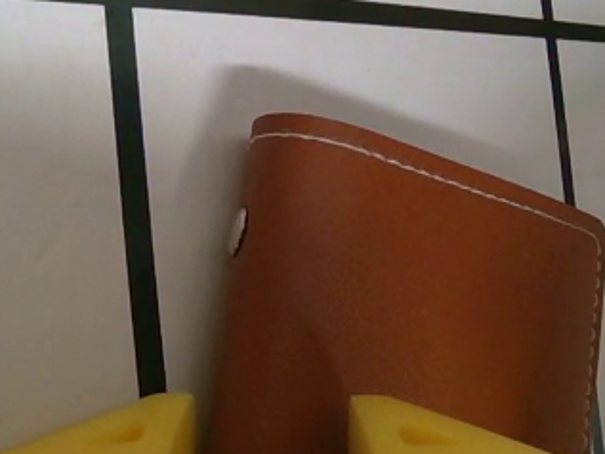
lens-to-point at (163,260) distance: 10 cm
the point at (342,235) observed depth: 10 cm
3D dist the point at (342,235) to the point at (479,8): 7 cm
